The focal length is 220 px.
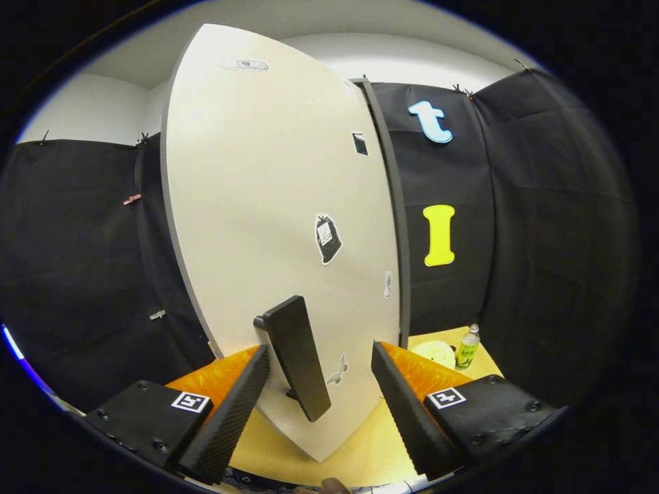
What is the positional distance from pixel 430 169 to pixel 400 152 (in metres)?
0.15

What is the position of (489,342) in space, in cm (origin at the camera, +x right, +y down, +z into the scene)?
(89.3, 58.6, 89.7)

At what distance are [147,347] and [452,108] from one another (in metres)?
1.98

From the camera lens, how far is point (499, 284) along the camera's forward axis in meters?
0.87

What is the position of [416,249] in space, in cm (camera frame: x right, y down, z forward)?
(37.8, 0.9, 92.9)

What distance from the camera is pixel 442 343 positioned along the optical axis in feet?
2.09

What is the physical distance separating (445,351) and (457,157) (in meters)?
0.90

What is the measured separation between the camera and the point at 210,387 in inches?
3.10

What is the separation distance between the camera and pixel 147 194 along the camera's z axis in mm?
785

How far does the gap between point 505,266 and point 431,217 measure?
0.47 meters

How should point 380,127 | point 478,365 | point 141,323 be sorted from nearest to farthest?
point 380,127, point 478,365, point 141,323

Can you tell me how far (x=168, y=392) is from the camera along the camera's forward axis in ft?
0.19

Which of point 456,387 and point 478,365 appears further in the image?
point 478,365

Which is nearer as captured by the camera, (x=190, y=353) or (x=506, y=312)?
(x=506, y=312)

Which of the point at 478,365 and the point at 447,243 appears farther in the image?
the point at 447,243

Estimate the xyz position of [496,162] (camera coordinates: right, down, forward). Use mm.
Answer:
(776, -453, 752)

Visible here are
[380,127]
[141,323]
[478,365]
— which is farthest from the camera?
[141,323]

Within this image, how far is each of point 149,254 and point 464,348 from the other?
1.36 metres

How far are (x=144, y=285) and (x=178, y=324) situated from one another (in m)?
0.29

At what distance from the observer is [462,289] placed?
961 mm

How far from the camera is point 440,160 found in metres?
0.83

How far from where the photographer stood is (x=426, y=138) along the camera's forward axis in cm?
80.6

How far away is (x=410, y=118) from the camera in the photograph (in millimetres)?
786
